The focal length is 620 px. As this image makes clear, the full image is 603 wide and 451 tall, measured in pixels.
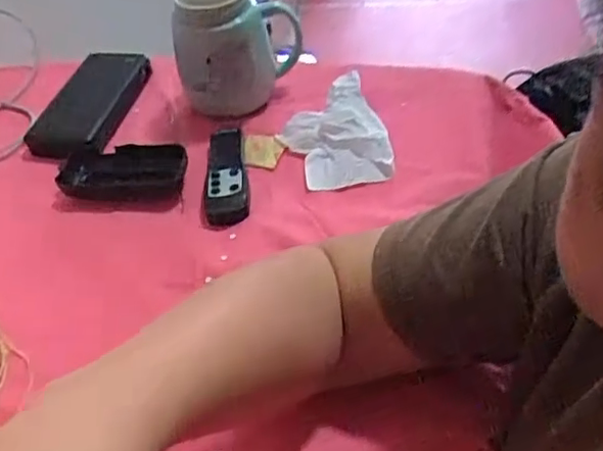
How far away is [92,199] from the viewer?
21.64 inches

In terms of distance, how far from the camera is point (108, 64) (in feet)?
2.173

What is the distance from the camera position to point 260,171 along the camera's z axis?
1.794 ft

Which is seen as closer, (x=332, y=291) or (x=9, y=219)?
(x=332, y=291)

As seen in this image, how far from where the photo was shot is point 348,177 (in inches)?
20.89

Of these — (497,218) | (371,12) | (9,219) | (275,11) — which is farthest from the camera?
(371,12)

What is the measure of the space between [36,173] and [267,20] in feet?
0.849

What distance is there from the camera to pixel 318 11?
2464 millimetres

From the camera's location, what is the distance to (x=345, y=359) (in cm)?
37.1

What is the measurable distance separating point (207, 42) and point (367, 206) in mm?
203

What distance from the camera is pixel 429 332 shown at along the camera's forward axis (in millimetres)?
359

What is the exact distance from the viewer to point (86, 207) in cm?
55.0

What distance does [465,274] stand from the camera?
35.2 cm

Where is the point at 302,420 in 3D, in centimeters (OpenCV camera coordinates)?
(0.0, 11.4, 36.3)

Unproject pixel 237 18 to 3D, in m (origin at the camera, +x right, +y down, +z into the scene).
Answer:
(-0.057, -0.184, 0.554)

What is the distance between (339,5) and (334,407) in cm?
252.7

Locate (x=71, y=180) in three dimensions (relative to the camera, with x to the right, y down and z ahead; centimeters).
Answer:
(-20.1, -4.0, 54.6)

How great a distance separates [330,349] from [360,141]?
0.754 feet

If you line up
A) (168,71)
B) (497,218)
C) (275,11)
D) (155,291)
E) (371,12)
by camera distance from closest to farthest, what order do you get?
(497,218), (155,291), (275,11), (168,71), (371,12)

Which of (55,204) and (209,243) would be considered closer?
(209,243)

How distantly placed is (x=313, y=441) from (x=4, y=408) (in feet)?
0.660

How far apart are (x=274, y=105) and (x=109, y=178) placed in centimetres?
17.8

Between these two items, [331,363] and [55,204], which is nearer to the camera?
[331,363]
